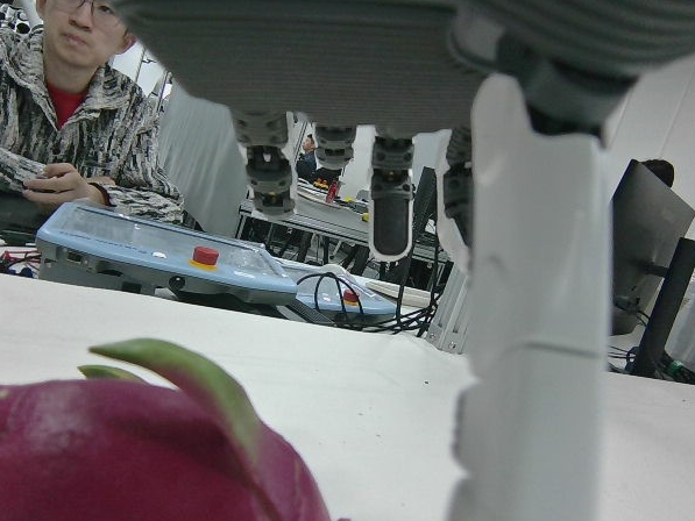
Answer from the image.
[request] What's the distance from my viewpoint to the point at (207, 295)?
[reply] 62.4 cm
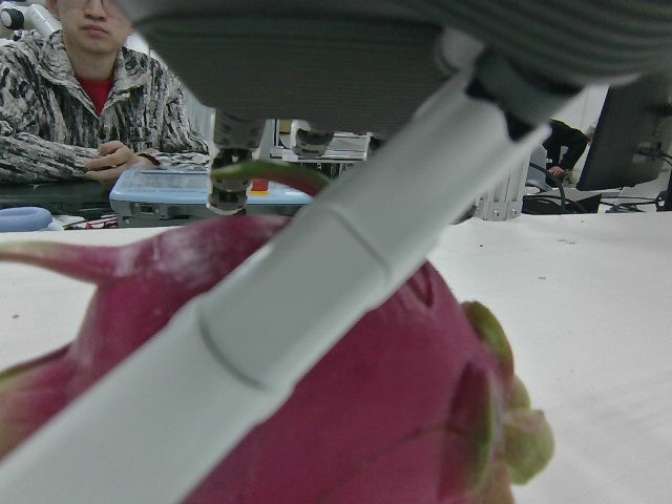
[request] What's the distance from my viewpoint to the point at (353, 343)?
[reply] 10.6 cm
